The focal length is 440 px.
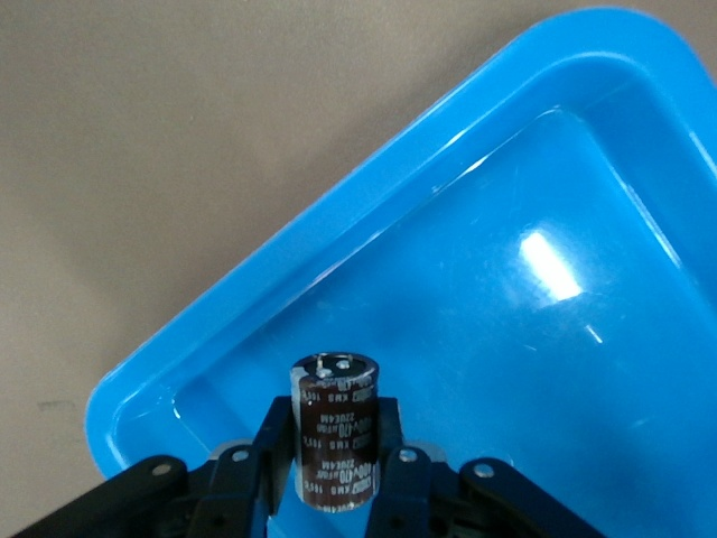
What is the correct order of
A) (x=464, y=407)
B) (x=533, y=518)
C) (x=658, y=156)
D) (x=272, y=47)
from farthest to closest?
(x=464, y=407) > (x=272, y=47) > (x=658, y=156) > (x=533, y=518)

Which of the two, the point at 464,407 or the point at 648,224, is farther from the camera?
the point at 464,407

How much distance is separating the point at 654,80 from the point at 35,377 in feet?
0.922

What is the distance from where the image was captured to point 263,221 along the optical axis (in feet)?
0.588

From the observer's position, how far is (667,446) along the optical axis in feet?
0.592

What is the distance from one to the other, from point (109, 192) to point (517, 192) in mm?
168

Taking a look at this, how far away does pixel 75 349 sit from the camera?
20.4 centimetres

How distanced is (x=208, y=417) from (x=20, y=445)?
4.25 inches

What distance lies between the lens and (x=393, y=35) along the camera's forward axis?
158mm

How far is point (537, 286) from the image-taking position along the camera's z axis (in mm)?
170

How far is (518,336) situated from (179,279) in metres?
0.145

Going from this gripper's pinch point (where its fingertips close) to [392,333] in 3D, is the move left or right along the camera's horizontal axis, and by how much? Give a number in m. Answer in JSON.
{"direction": "right", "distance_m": 0.023}

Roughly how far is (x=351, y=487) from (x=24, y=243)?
179 mm

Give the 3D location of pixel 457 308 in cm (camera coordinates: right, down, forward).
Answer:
(3.8, 1.4, 17.5)

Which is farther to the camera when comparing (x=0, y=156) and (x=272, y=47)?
(x=0, y=156)

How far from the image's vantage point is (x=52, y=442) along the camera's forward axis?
0.218 m

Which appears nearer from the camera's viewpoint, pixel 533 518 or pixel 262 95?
pixel 533 518

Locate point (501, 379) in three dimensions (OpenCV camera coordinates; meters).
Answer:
(0.058, 0.044, 0.181)

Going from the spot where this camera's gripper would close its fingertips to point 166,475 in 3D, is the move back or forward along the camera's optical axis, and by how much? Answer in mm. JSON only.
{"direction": "back", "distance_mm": 57}

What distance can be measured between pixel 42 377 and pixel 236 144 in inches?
5.99

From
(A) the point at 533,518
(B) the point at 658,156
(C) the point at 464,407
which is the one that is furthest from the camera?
(C) the point at 464,407

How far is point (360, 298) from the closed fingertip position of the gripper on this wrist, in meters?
0.055

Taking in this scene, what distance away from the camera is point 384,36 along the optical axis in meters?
0.158

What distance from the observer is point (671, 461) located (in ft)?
0.598

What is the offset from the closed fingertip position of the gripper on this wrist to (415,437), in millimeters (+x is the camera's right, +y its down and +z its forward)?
(34, 10, 28)

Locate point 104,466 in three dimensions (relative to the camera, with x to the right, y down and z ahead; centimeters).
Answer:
(-10.7, 8.0, 17.9)

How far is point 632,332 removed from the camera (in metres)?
0.171
